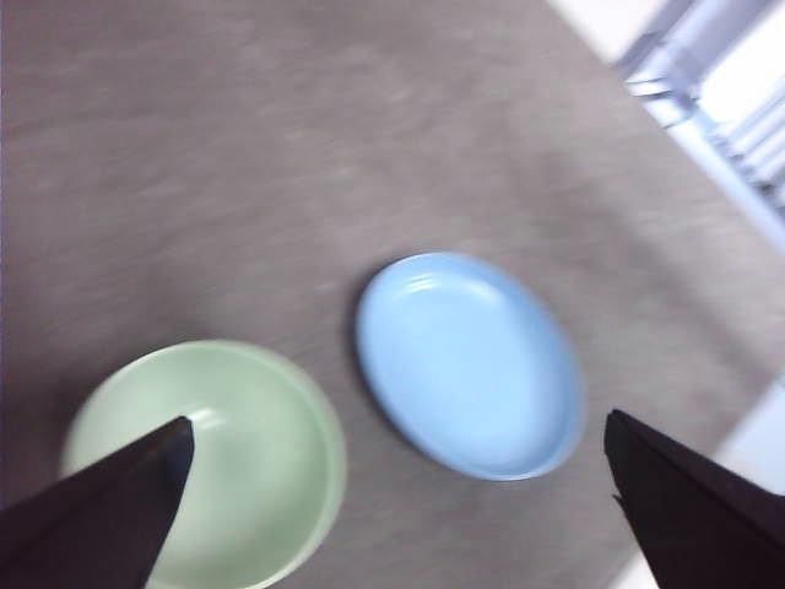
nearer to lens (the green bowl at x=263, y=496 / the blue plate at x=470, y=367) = green bowl
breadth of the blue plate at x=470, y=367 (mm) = 207
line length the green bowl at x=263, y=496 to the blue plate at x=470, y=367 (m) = 0.202
